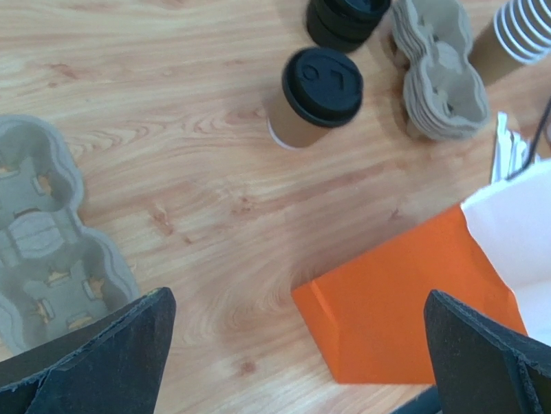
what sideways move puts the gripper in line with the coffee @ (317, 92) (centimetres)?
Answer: right: 1.4 centimetres
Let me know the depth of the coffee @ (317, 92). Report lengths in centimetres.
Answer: about 43.6 centimetres
